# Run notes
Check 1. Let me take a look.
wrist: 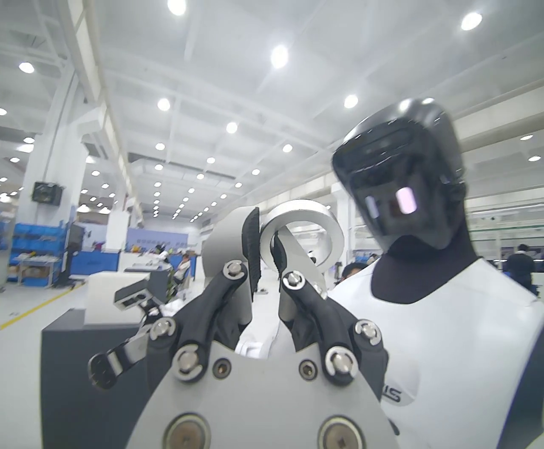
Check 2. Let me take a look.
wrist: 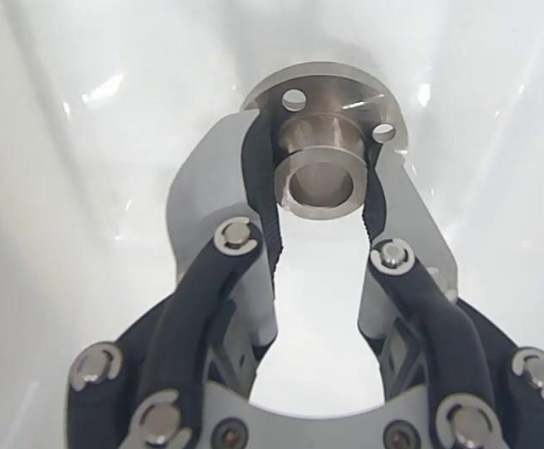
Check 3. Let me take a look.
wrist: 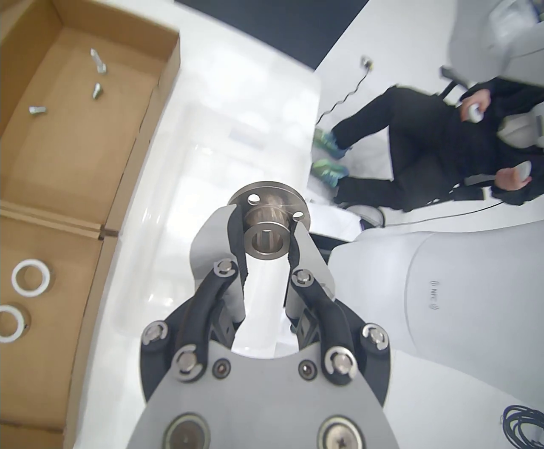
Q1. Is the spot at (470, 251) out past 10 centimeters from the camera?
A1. yes

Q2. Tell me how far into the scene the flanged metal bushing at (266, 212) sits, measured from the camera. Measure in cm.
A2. 13

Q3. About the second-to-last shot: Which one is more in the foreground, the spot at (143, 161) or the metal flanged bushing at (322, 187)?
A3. metal flanged bushing at (322, 187)

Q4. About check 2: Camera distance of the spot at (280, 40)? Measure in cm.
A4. 13

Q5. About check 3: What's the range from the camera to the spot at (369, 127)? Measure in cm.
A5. 104

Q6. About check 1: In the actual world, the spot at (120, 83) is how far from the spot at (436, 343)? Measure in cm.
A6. 659

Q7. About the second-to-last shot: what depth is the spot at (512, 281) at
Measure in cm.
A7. 23

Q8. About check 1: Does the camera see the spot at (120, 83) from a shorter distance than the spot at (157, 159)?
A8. yes

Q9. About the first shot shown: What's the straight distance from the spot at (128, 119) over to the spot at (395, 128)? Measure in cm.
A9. 719

